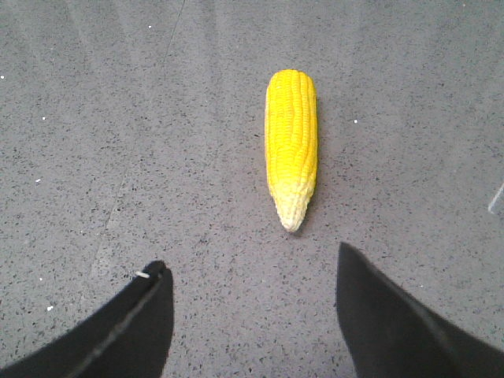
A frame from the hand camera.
> Can I get the width of the corn? I need it in cm.
4.4
